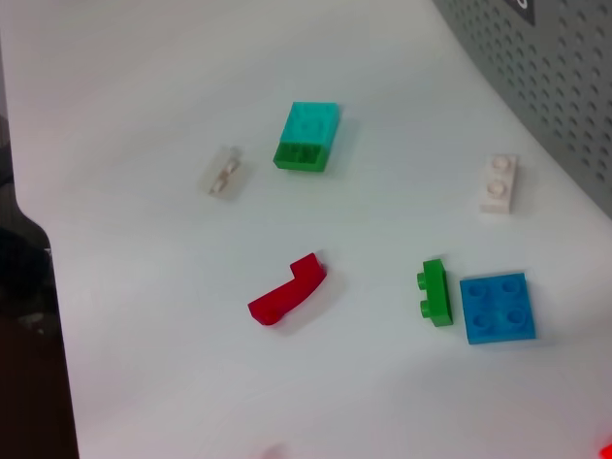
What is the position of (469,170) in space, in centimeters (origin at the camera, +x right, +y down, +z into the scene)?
(9.5, -3.4, 34.2)

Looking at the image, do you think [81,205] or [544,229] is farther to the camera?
[81,205]

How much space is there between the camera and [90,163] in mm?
465

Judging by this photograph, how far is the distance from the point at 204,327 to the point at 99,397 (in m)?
0.08

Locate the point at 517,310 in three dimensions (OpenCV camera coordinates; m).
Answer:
(0.102, 0.039, 0.284)

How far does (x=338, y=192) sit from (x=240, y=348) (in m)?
0.11

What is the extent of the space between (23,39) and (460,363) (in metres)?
0.52

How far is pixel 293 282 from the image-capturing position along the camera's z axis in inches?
13.15

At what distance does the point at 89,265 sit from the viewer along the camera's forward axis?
41.5cm

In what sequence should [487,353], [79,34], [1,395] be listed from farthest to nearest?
[1,395], [79,34], [487,353]

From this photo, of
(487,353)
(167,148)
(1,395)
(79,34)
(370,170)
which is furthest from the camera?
(1,395)

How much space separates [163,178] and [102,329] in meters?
0.12

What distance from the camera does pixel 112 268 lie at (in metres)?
0.41

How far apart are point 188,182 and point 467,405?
0.788 ft

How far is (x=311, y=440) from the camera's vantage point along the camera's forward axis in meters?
0.30

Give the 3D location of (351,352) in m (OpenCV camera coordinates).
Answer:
(0.025, 0.067, 0.317)

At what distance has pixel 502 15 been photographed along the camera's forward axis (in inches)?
10.85

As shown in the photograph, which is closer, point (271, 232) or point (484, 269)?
point (484, 269)

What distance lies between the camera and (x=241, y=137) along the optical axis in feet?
1.38

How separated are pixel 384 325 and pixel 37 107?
1.257 feet

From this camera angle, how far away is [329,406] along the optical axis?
307 millimetres

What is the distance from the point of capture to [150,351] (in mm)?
363

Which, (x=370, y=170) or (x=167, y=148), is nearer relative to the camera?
(x=370, y=170)
